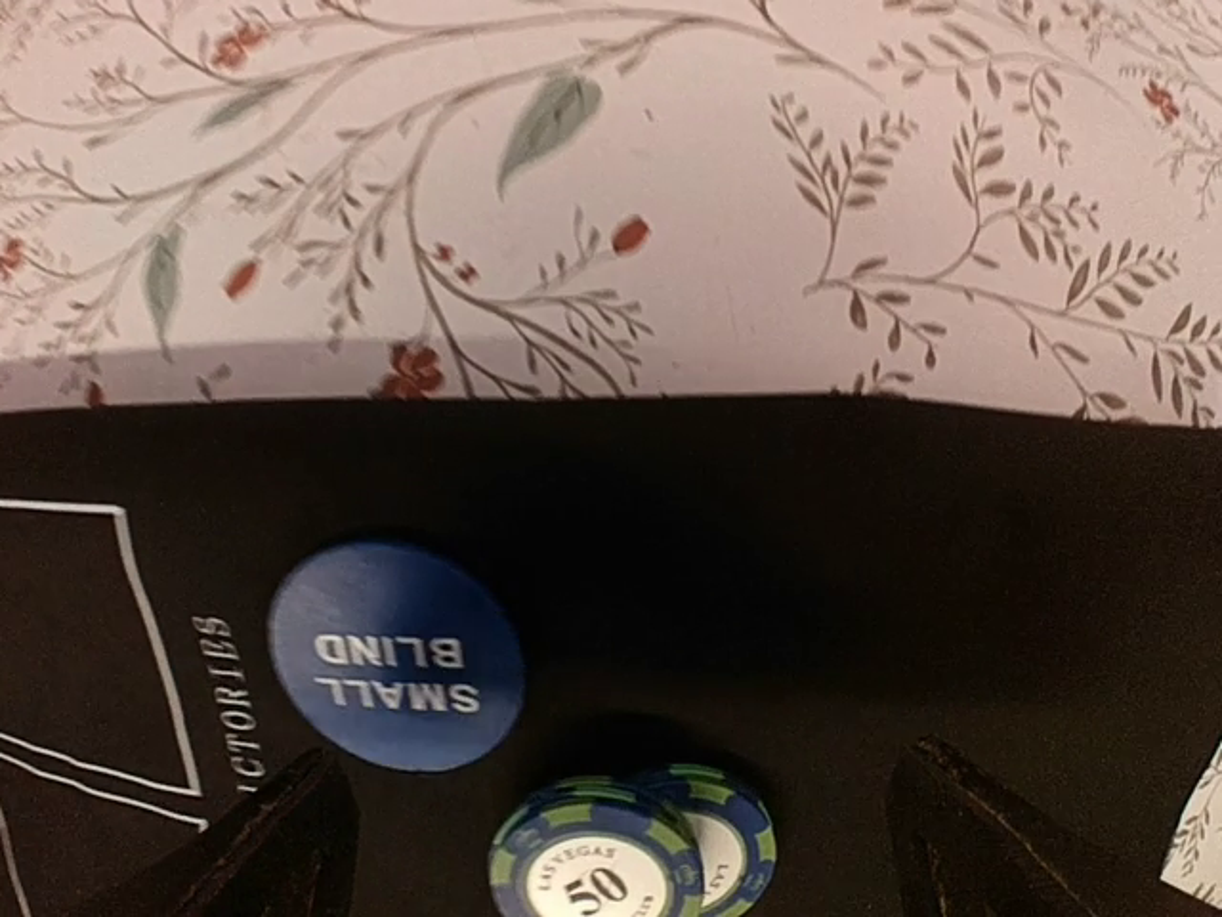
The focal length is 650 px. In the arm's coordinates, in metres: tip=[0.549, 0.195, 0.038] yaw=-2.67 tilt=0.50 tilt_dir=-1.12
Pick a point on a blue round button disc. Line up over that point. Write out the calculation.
Blue round button disc: at (396, 654)
Spot straight below the gripper: (621, 740)
Gap right in the image ≈ -0.040 m
Gap up in the image ≈ 0.019 m
Image right, in the arm's axes = (cos(yaw), sin(yaw)) = (cos(-2.67), sin(-2.67)) = (-0.891, -0.454)
Image up, in the arm's axes = (-sin(yaw), cos(yaw)) = (0.454, -0.891)
Move = gap right * image right + gap up * image up = -0.040 * (-0.891, -0.454) + 0.019 * (0.454, -0.891) = (0.044, 0.001) m
Goal = tip + move = (0.549, 0.195) + (0.044, 0.001) = (0.593, 0.196) m
Distance to move = sqrt(0.044^2 + 0.001^2) = 0.044 m
Already lined up (within 0.02 m)? 0.044 >= 0.02, so no
